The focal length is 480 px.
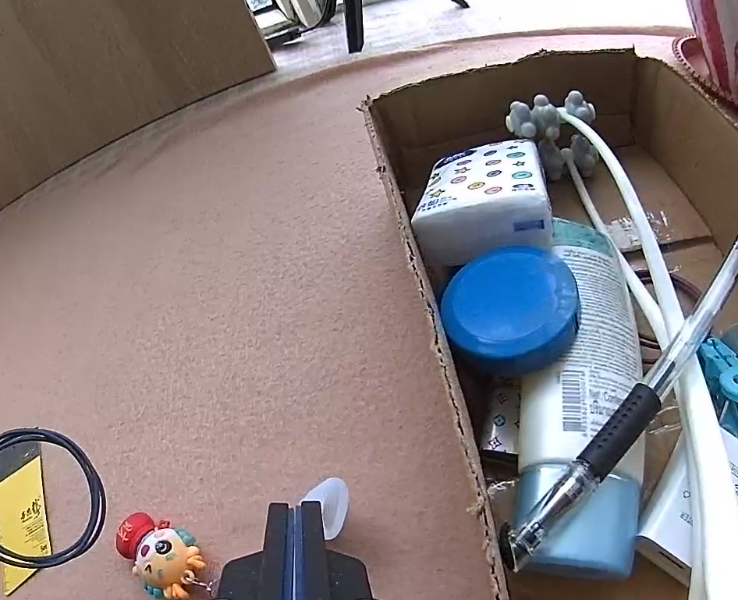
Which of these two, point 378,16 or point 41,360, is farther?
point 378,16

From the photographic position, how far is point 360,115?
0.339 meters

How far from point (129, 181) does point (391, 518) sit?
0.359 metres

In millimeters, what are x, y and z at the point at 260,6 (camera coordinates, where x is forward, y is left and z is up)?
(514, 115, 376)

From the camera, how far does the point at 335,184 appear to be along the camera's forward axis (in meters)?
0.296

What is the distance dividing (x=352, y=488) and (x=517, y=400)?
74 millimetres

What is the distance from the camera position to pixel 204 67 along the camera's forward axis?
16.79 inches

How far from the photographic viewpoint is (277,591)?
0.247 feet

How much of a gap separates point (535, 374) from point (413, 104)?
5.92 inches

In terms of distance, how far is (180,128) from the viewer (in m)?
0.401

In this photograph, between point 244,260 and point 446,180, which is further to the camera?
point 244,260

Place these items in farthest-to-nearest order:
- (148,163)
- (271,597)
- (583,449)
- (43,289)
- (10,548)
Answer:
(148,163) > (43,289) > (10,548) > (583,449) > (271,597)

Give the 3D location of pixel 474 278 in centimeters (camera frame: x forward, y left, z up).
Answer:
(17.2, -3.8, 0.8)

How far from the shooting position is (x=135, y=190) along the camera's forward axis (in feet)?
1.205

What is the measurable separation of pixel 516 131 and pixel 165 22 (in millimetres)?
363

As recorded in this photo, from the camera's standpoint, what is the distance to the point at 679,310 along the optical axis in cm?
14.2

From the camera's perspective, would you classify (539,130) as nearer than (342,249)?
Yes

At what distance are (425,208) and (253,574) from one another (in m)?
0.147

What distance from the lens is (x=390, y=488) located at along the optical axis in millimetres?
177

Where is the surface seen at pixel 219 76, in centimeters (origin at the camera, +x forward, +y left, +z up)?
(43.5, 13.9, 23.3)

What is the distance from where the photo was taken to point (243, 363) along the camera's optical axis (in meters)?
0.230

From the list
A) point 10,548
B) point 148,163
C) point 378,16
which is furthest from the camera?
point 378,16

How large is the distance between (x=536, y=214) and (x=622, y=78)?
0.140 m
